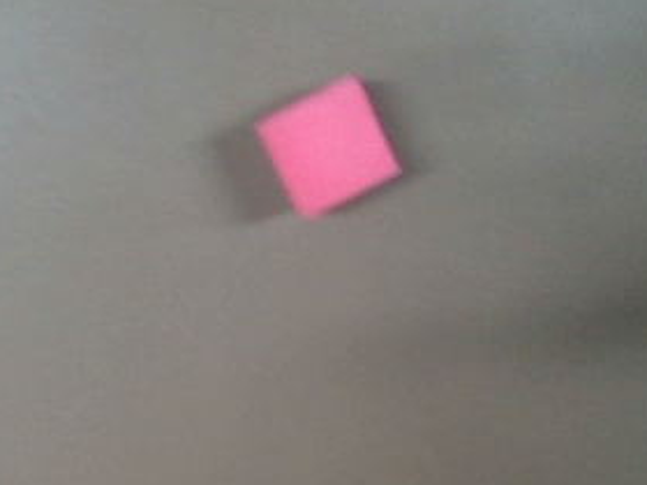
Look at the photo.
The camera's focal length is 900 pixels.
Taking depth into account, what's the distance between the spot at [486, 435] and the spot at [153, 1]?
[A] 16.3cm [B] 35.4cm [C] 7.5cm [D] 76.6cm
B
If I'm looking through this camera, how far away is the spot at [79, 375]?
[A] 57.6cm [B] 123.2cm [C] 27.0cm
A
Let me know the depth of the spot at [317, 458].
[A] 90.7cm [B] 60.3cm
B
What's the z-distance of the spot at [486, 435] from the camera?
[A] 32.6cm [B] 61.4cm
B
